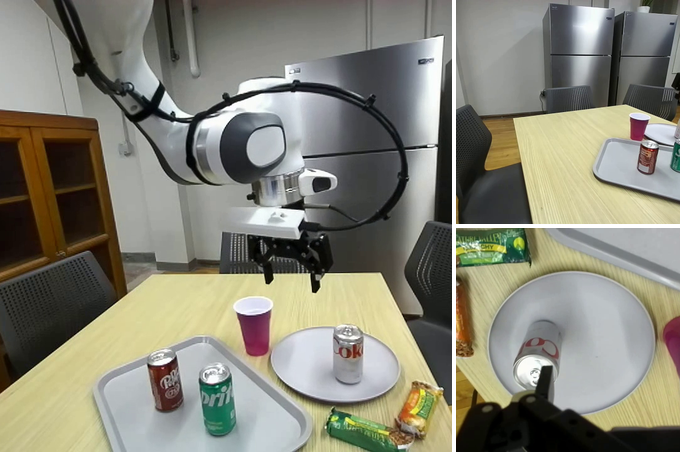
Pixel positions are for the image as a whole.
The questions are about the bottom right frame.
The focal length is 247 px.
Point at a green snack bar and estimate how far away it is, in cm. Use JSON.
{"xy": [484, 249], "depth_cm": 30.3}
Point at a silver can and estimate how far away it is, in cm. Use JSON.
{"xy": [541, 344], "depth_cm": 31.8}
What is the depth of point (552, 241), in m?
0.325
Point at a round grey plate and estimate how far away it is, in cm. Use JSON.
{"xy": [605, 355], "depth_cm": 40.9}
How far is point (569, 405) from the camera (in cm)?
45.5
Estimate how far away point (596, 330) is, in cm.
38.6
